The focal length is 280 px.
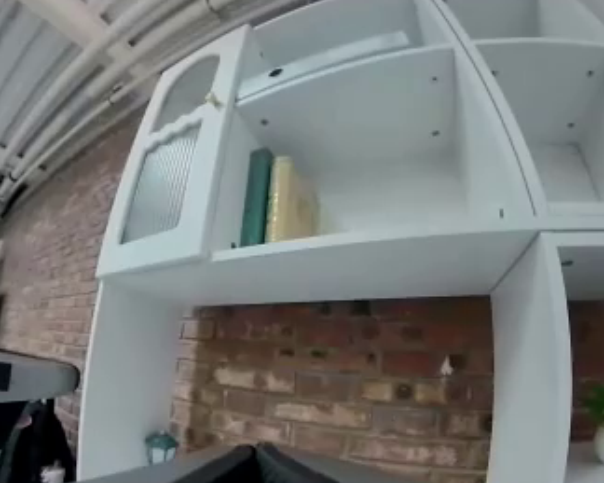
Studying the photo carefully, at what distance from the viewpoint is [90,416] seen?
38.9cm

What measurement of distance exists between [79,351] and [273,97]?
4.036 ft

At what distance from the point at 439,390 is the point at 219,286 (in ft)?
1.585

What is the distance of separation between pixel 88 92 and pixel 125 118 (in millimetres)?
299

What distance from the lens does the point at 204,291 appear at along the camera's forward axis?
1.831 ft

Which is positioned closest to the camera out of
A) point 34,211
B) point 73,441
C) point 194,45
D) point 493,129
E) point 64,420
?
point 493,129

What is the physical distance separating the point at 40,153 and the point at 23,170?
41.2 centimetres

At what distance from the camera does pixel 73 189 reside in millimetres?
1598

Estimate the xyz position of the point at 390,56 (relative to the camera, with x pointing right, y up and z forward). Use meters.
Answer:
(0.152, 0.309, 0.449)

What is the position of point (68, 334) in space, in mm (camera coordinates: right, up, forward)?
(-1102, -397, 1001)

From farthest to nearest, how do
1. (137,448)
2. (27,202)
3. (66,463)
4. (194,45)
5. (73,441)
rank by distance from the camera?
(27,202) > (194,45) > (73,441) > (66,463) > (137,448)

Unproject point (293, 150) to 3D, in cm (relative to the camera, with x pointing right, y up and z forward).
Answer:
(-1.6, 20.9, 65.3)

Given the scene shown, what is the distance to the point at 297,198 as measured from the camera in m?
0.561

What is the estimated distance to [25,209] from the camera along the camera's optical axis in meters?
2.113

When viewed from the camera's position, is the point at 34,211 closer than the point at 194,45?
No

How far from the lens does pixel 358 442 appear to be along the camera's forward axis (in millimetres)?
491

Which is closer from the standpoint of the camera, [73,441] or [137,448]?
[137,448]

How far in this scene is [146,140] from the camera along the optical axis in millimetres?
627

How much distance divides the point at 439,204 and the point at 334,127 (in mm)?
263

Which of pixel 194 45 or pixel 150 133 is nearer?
pixel 150 133

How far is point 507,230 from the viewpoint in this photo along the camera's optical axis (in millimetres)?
277

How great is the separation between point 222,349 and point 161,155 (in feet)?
1.664

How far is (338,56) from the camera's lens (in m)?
0.491
